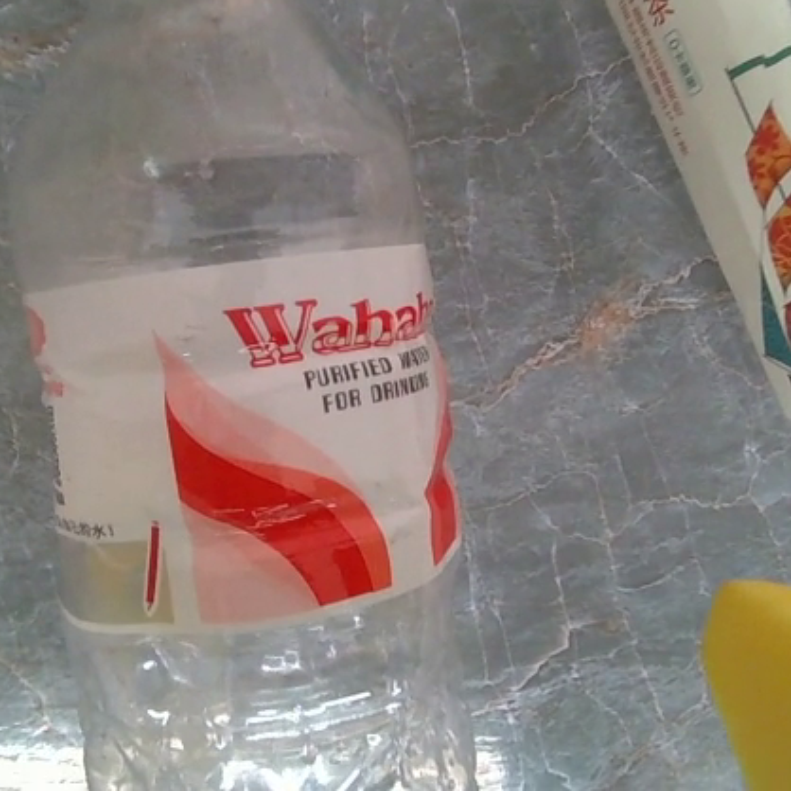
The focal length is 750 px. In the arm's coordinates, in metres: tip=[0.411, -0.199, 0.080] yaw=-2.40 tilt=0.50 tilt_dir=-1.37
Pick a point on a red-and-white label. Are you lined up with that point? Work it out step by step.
Red-and-white label: pixel (250, 411)
Going straight down, the gripper lands at: (329, 608)
Error right in the picture ≈ -0.010 m
Error up in the picture ≈ 0.026 m
Picture right, in the arm's axes = (cos(yaw), sin(yaw)) = (cos(-2.40), sin(-2.40)) = (-0.737, -0.675)
Picture up, in the arm's axes = (-sin(yaw), cos(yaw)) = (0.675, -0.737)
Move = error right · picture right + error up · picture up = -0.010 · (-0.737, -0.675) + 0.026 · (0.675, -0.737) = (0.025, -0.012) m
New position = tip + move = (0.411, -0.199) + (0.025, -0.012) = (0.436, -0.211) m
Length of the move = √(0.025² + (-0.012)²) = 0.028 m
Lined up (within 0.02 m)? 0.028 ≥ 0.02, so no
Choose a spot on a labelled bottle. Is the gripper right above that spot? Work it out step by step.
Labelled bottle: pixel (222, 252)
Going straight down, the gripper lands at: (329, 608)
Error right in the picture ≈ -0.013 m
Error up in the picture ≈ 0.045 m
Picture right, in the arm's axes = (cos(yaw), sin(yaw)) = (cos(-2.40), sin(-2.40)) = (-0.737, -0.675)
Picture up, in the arm's axes = (-sin(yaw), cos(yaw)) = (0.675, -0.737)
Move = error right · picture right + error up · picture up = -0.013 · (-0.737, -0.675) + 0.045 · (0.675, -0.737) = (0.040, -0.024) m
New position = tip + move = (0.411, -0.199) + (0.040, -0.024) = (0.451, -0.223) m
Length of the move = √(0.040² + (-0.024)²) = 0.047 m
Lined up (within 0.02 m)? 0.047 ≥ 0.02, so no
